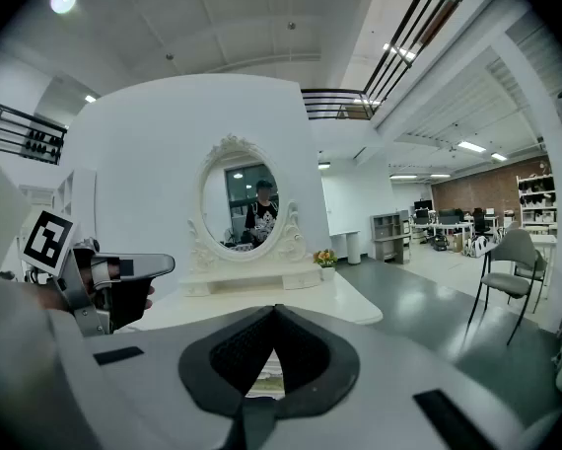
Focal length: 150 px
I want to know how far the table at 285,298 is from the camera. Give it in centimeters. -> The table at 285,298 sits about 56.4 centimeters away.
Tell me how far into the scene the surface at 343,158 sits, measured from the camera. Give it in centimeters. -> Depth: 351.0 centimeters.
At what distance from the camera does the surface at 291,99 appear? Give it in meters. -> It's roughly 0.802 meters from the lens.
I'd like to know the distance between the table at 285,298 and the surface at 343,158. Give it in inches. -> It's about 153.3 inches.
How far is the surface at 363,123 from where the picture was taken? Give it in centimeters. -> It's 236.7 centimeters away.
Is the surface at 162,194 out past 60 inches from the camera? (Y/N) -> N
